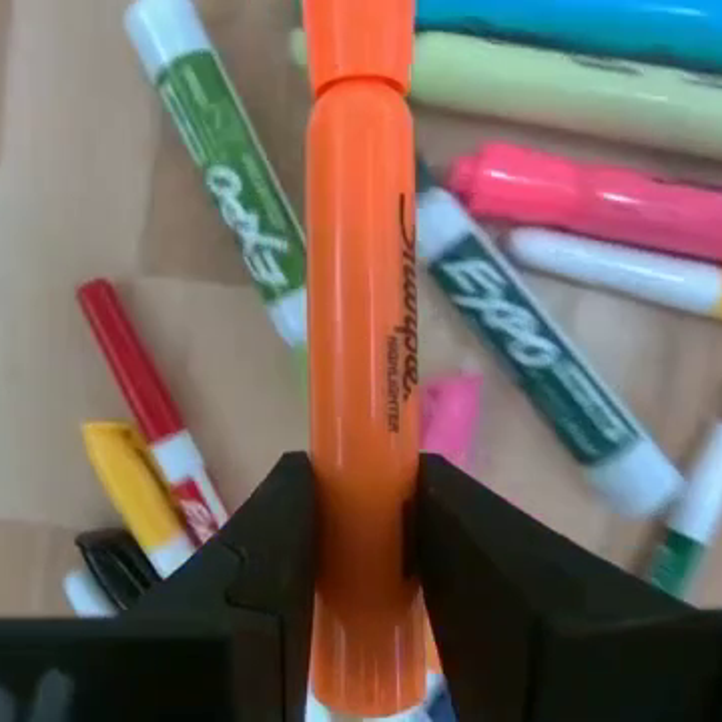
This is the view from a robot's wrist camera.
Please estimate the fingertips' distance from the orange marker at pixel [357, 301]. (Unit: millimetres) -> 32
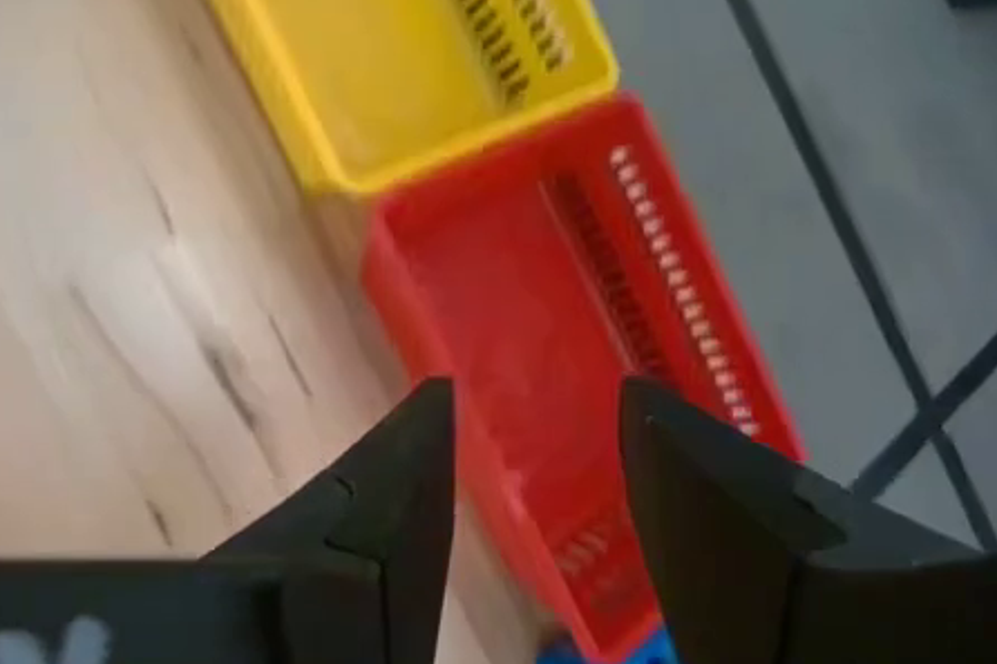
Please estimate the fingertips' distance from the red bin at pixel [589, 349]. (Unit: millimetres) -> 188
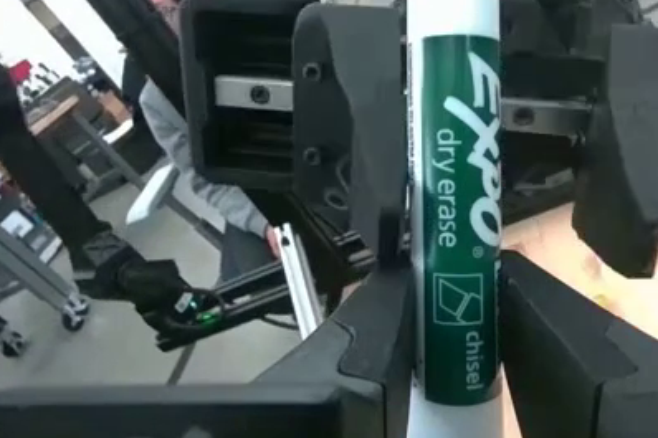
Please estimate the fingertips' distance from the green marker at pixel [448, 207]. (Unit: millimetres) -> 24
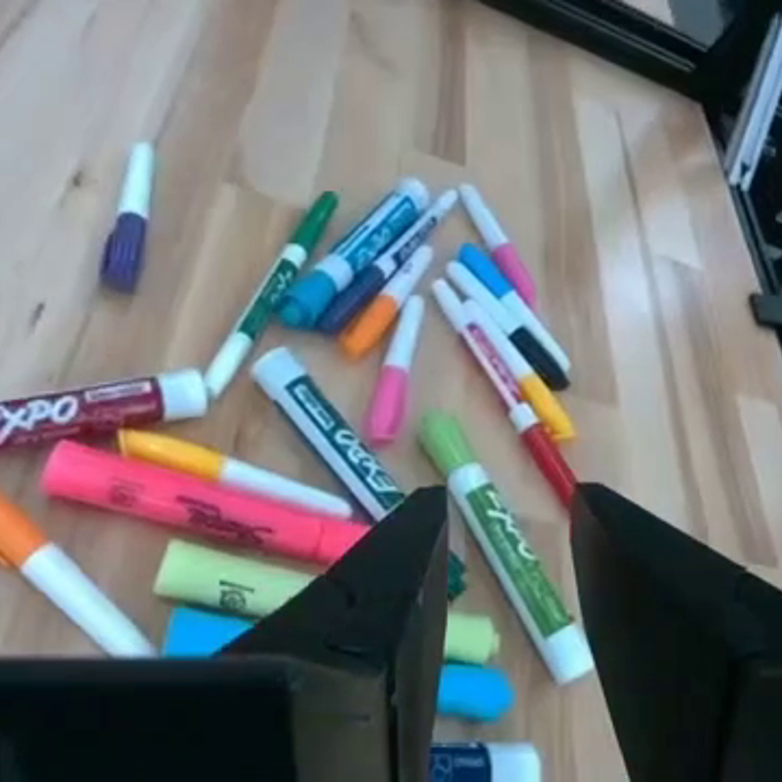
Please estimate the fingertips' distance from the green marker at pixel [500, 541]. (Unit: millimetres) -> 180
